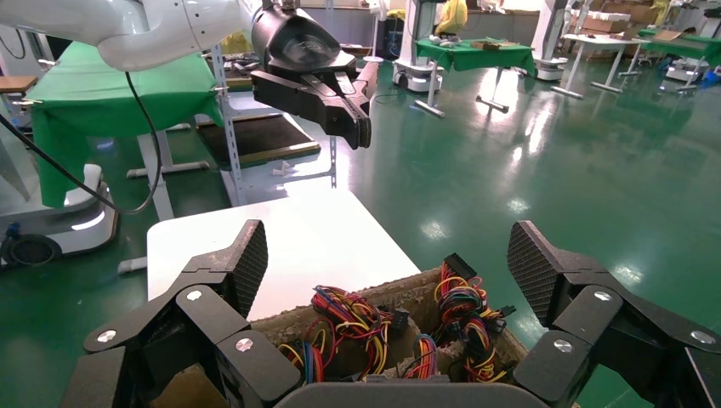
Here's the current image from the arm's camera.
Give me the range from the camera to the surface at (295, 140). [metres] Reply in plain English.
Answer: The camera is separated from the surface at (295, 140) by 1.977 m.
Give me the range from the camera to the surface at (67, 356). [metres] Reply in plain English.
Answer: The camera is separated from the surface at (67, 356) by 1.345 m.
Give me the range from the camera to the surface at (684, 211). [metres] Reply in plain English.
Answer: The camera is separated from the surface at (684, 211) by 2.408 m.
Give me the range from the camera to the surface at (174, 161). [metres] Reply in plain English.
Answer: The camera is separated from the surface at (174, 161) by 2.599 m.
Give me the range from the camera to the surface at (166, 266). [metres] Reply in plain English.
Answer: The camera is separated from the surface at (166, 266) by 0.855 m.
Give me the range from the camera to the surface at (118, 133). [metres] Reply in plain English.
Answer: The camera is separated from the surface at (118, 133) by 1.275 m.
